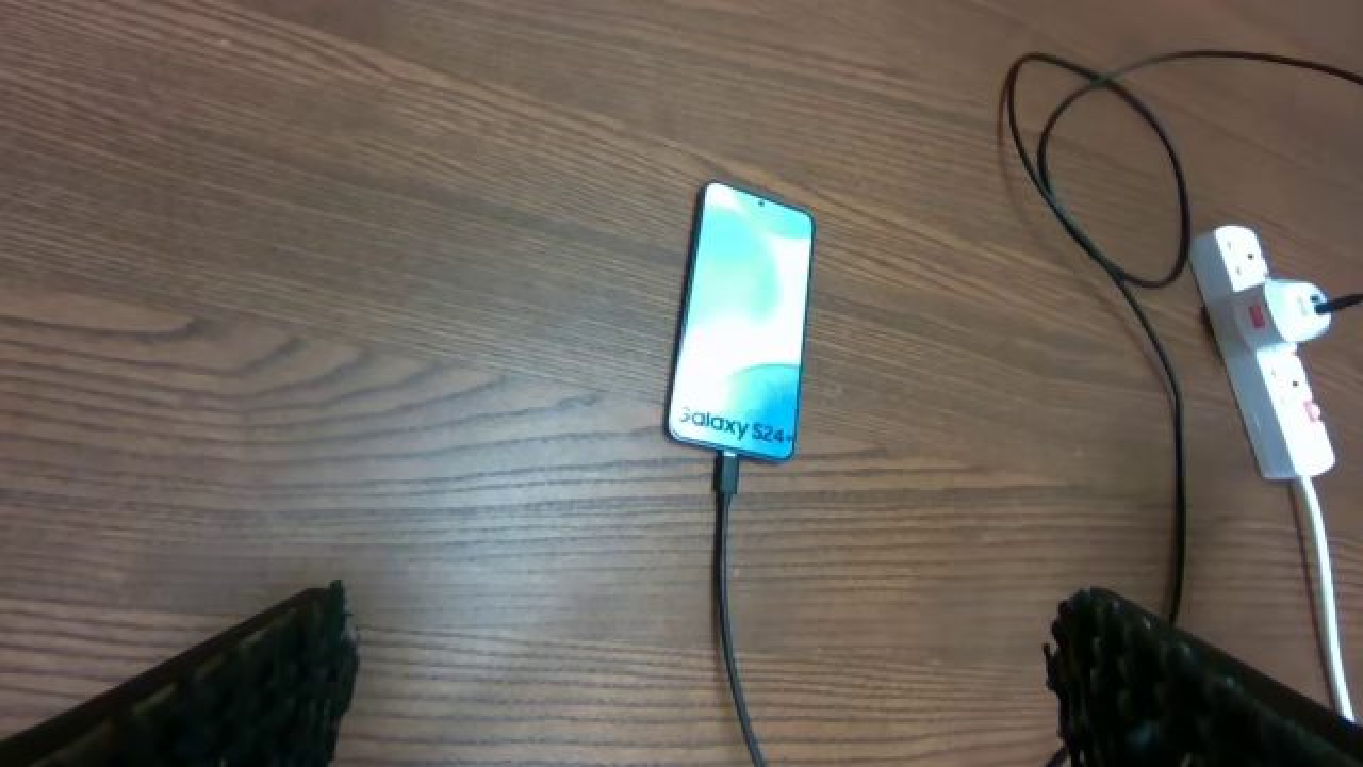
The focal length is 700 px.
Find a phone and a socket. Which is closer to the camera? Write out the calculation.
Phone: at (740, 341), depth ≈ 38.9 cm
Socket: at (1281, 412), depth ≈ 53.1 cm
Comparison: 38.9 < 53.1
Closer to the camera: phone
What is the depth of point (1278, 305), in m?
0.517
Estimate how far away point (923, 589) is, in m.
0.404
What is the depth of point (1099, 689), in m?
0.085
